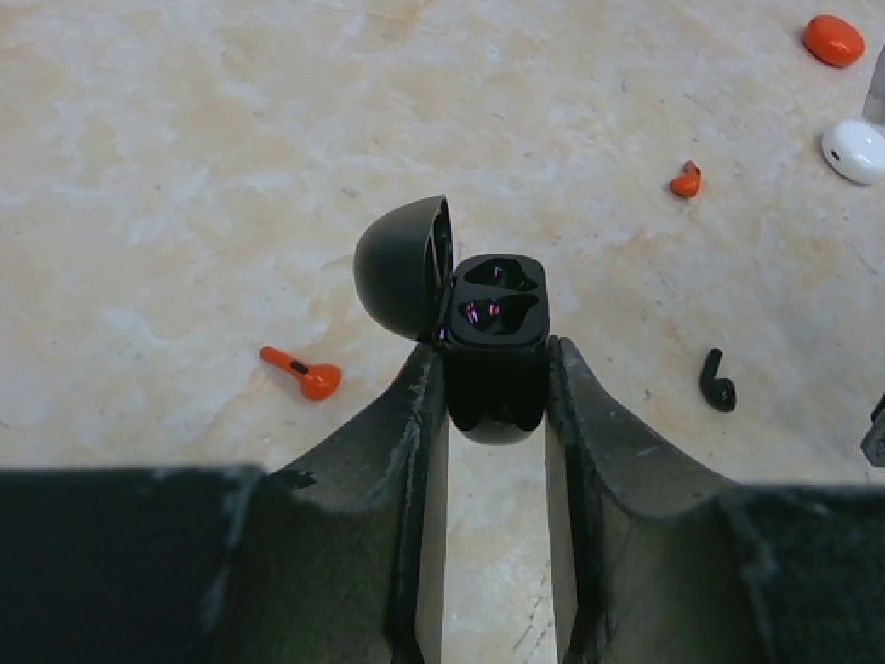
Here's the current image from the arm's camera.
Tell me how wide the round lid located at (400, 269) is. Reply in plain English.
In reality, the round lid located at (400, 269) is 2.0 centimeters wide.
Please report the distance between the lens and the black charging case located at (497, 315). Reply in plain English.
The black charging case located at (497, 315) is at a depth of 12.9 centimeters.
